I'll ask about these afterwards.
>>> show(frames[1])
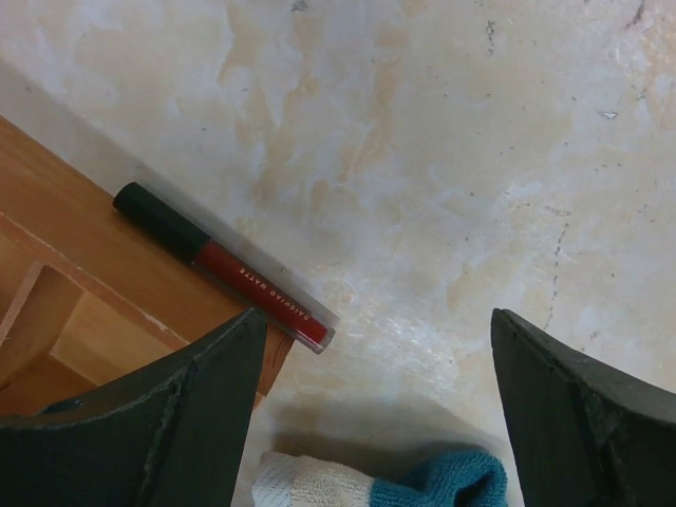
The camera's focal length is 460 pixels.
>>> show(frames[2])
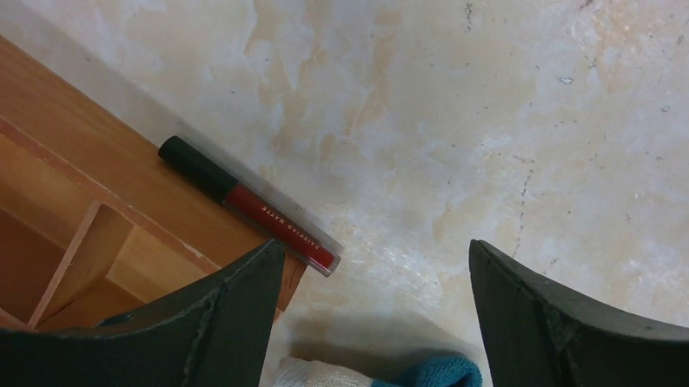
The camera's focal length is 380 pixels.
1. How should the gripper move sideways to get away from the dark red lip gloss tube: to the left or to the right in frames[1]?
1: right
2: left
1
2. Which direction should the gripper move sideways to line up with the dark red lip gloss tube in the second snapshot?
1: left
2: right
1
